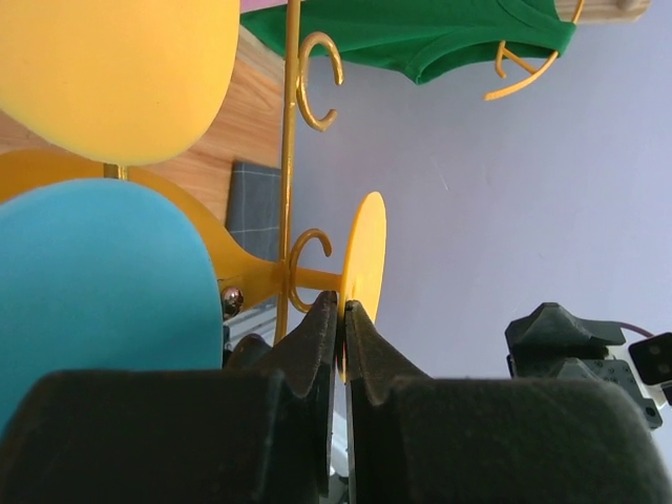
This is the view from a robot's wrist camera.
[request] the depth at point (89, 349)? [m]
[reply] Its depth is about 0.066 m.
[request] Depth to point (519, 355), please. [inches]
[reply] The camera is 14.3 in from point (519, 355).
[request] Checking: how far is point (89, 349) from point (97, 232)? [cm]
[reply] About 1.9 cm, straight-line.
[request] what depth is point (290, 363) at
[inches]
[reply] It's about 3.4 in away.
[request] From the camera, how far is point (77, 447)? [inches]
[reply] I'd estimate 1.2 in.
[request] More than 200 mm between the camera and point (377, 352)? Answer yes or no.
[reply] No.
